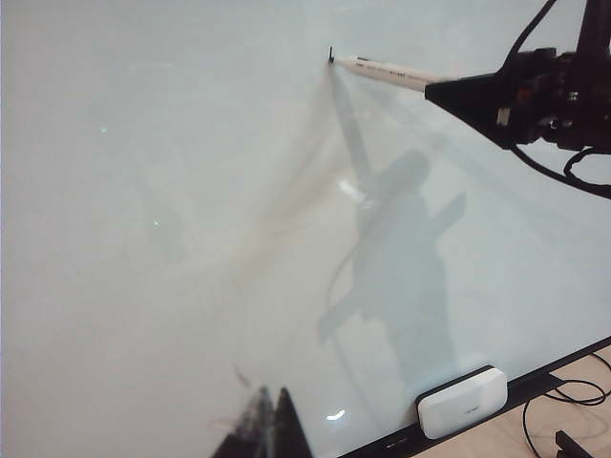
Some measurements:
Determine the lateral and vertical displacement of the end effector required to align it with the marker pen in the tool frame.
A. right 7 cm / up 2 cm
B. left 7 cm / up 2 cm
=> A. right 7 cm / up 2 cm
distance from camera to the marker pen?
A. 25 cm
B. 37 cm
=> B. 37 cm
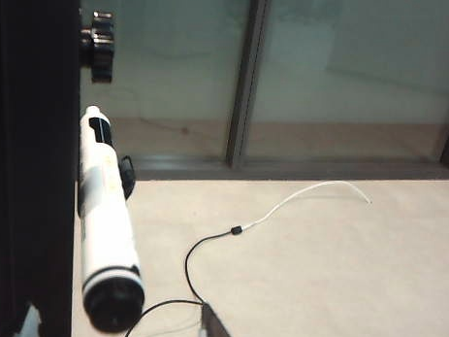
distance from camera to the marker pen near (x=106, y=228)?
A. 7 cm
B. 13 cm
=> B. 13 cm
